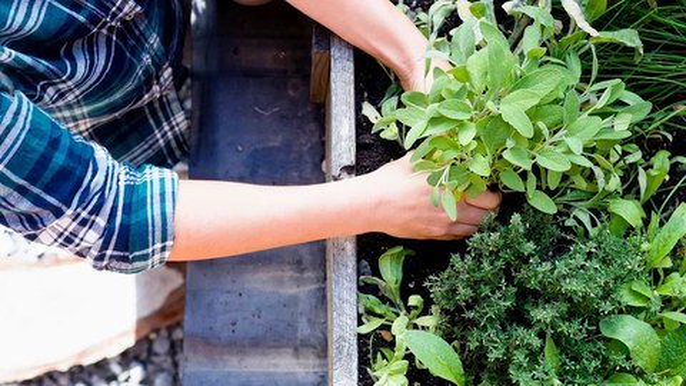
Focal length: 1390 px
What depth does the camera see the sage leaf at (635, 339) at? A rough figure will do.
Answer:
1.5 metres
